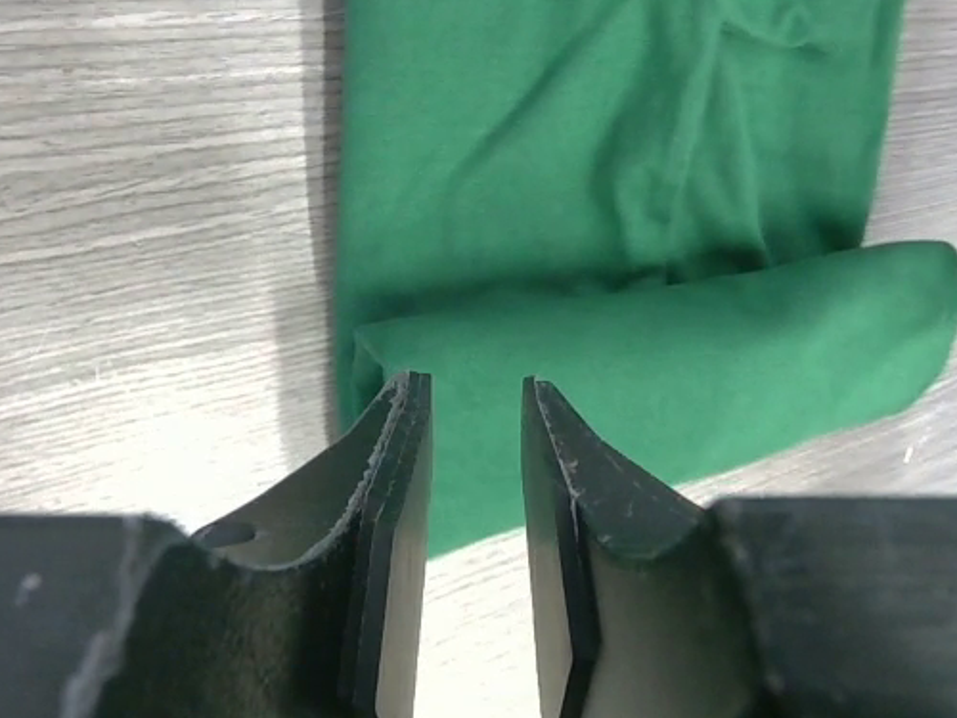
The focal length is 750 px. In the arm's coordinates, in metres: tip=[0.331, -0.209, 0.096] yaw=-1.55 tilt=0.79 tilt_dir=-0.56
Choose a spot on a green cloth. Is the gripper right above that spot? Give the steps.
Green cloth: at (624, 43)
Going straight down, the gripper lands at: (358, 315)
Offset right in the image ~ 0.084 m
Offset up in the image ~ 0.074 m
Image right, in the arm's axes = (cos(yaw), sin(yaw)) = (cos(-1.55), sin(-1.55)) = (0.021, -1.000)
Image up, in the arm's axes = (-sin(yaw), cos(yaw)) = (1.000, 0.021)
Move = offset right * image right + offset up * image up = 0.084 * (0.021, -1.000) + 0.074 * (1.000, 0.021) = (0.076, -0.082) m
New position = tip + move = (0.331, -0.209) + (0.076, -0.082) = (0.407, -0.291) m
Length of the move = sqrt(0.076**2 + (-0.082)**2) = 0.112 m
Lined up (within 0.02 m)? 0.112 >= 0.02, so no
